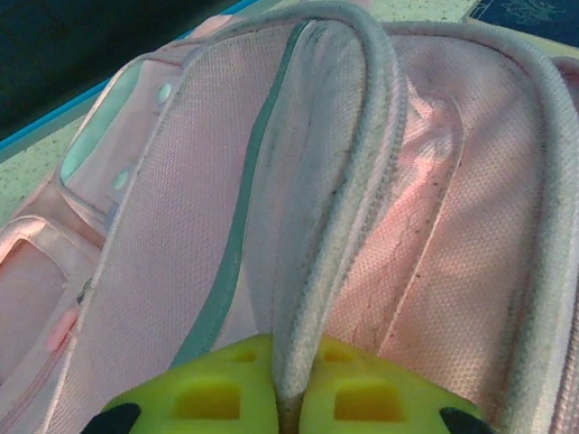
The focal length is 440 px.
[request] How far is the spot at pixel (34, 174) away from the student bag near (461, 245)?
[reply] 0.397 meters.
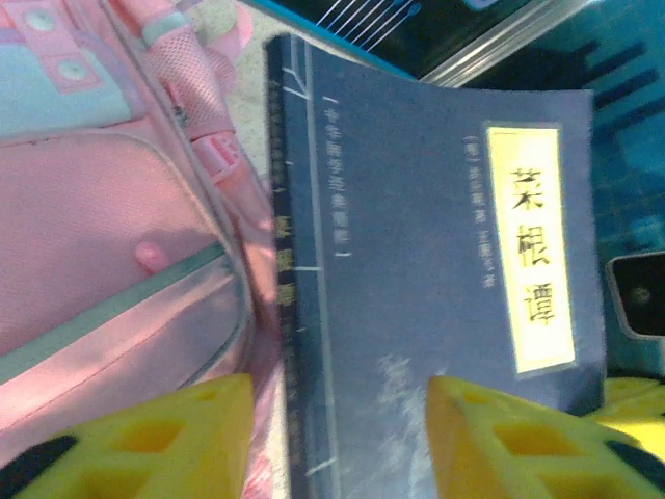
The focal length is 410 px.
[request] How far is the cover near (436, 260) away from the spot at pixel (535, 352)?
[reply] 0.054 meters.
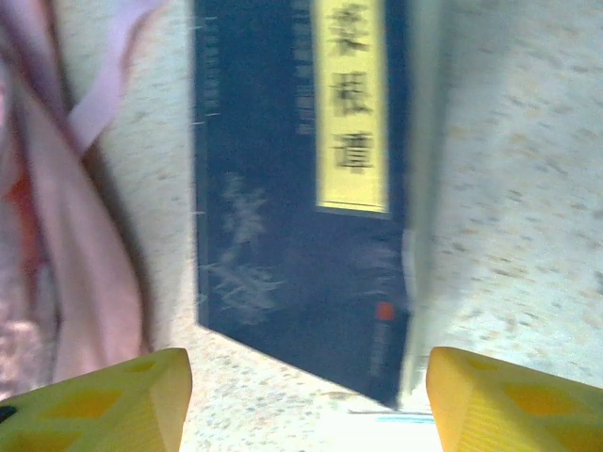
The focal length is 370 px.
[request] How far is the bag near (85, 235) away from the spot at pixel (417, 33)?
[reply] 0.215 meters.
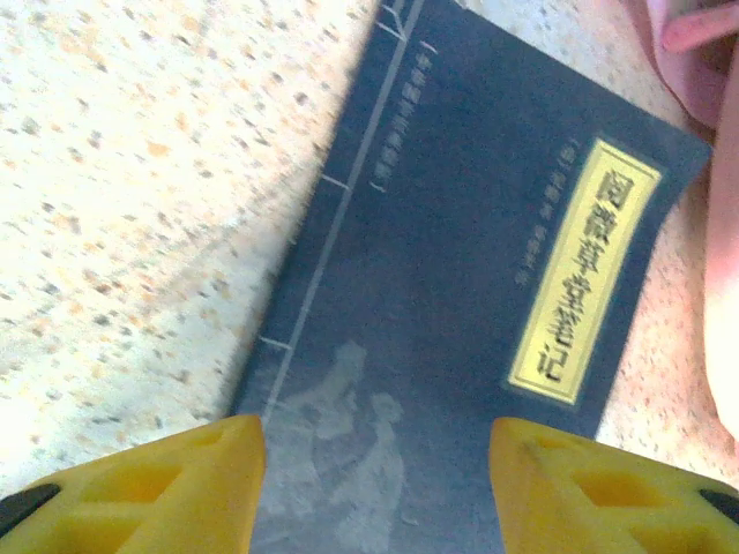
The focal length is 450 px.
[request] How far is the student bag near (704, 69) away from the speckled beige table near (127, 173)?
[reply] 0.233 meters.
